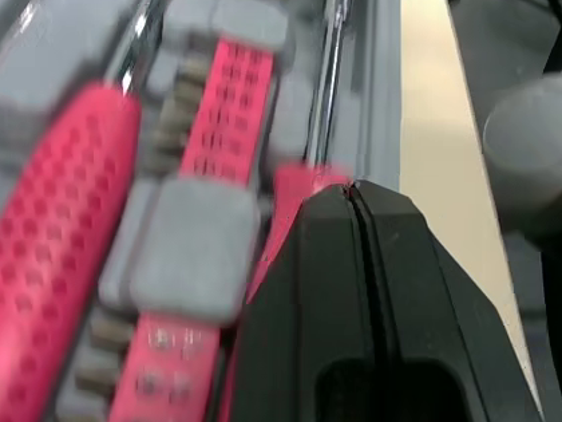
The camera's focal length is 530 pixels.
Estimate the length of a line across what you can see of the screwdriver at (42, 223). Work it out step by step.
Real span ≈ 2.1 cm
Edges: (6, 206), (103, 253)
Span in pixels = sqrt((103 - 6)^2 + (253 - 206)^2) = 108 px
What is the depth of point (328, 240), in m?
0.072
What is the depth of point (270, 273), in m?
0.071
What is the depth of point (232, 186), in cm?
11.9
